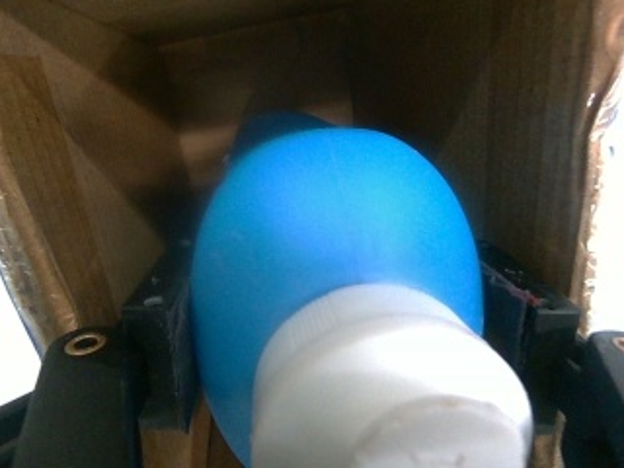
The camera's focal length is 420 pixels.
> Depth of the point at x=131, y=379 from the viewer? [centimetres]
6.3 cm.
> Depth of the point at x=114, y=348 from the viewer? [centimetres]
6.6 cm.
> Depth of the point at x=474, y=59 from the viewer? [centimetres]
10.2 cm.
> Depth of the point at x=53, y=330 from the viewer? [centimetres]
7.1 cm.
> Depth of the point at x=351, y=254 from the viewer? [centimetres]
7.0 cm.
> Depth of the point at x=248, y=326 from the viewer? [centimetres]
7.2 cm.
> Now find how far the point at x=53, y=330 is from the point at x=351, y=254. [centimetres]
5.3 cm.
